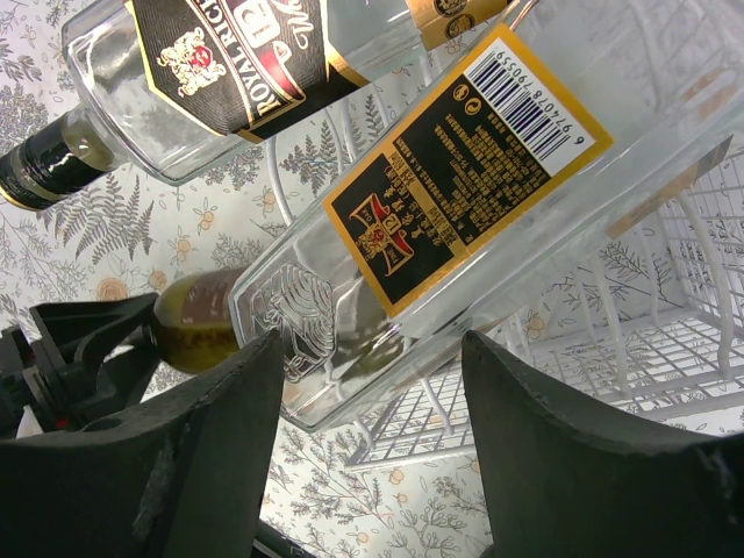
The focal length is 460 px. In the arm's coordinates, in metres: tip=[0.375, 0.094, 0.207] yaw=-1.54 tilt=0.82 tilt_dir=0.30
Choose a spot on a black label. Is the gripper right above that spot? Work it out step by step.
Black label: at (247, 64)
Where the gripper would land: (371, 343)
Error right in the image: about -0.041 m
Error up in the image: about 0.091 m
Image right, in the arm's axes = (cos(yaw), sin(yaw)) = (cos(-1.54), sin(-1.54)) = (0.031, -1.000)
Image up, in the arm's axes = (-sin(yaw), cos(yaw)) = (1.000, 0.031)
Move = error right * image right + error up * image up = -0.041 * (0.031, -1.000) + 0.091 * (1.000, 0.031) = (0.090, 0.044) m
Goal = tip + move = (0.375, 0.094) + (0.090, 0.044) = (0.465, 0.138) m
Length of the move = sqrt(0.090^2 + 0.044^2) = 0.100 m
Lined up (within 0.02 m)? 0.100 >= 0.02, so no
